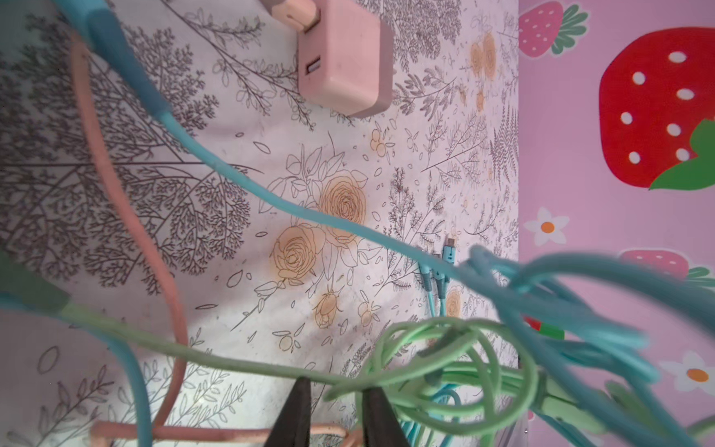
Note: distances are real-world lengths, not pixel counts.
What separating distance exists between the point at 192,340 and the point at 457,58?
0.958ft

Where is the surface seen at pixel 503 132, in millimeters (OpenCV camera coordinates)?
(186, -109, 368)

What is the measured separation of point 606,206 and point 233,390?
514 mm

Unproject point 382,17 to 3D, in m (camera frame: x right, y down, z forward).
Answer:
(0.015, -0.124, 0.181)

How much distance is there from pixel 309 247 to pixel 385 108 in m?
0.082

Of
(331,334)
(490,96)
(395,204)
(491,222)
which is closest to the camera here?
(331,334)

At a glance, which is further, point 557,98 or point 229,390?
point 557,98

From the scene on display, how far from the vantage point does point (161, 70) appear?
0.092m

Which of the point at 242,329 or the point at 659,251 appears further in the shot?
the point at 659,251

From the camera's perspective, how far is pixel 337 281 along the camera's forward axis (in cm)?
16.2

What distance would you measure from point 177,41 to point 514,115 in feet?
1.384

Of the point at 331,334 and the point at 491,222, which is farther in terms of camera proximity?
the point at 491,222

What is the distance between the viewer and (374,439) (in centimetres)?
6.7

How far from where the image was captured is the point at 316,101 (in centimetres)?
13.9

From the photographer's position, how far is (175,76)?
0.313 feet

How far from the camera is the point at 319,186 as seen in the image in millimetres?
148

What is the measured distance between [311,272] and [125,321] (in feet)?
0.262

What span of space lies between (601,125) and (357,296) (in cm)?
43.6

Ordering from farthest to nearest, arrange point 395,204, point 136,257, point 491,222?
point 491,222 > point 395,204 > point 136,257

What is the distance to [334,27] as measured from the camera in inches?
4.78

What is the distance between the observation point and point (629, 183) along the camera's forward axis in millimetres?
396

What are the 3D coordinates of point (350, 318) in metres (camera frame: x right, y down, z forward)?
(-0.005, 0.056, 0.172)

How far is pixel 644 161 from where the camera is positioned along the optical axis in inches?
15.08
